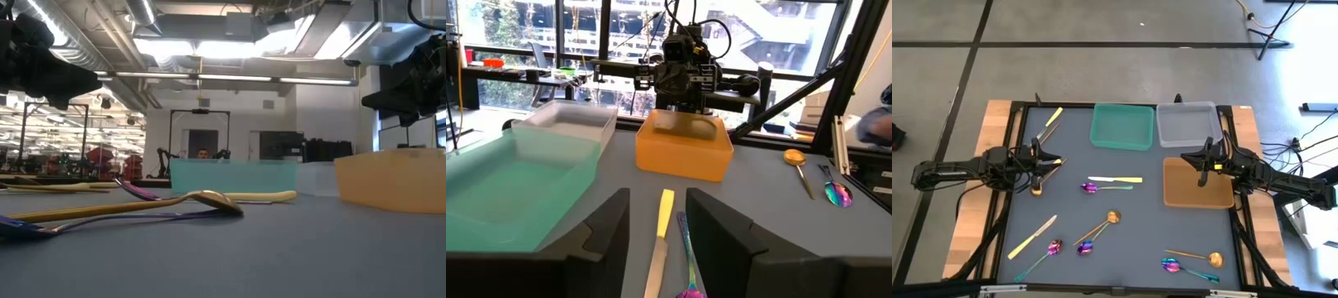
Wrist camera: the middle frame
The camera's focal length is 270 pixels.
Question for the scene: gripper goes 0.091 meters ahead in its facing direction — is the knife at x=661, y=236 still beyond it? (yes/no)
Yes
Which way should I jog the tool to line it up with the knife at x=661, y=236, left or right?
Right
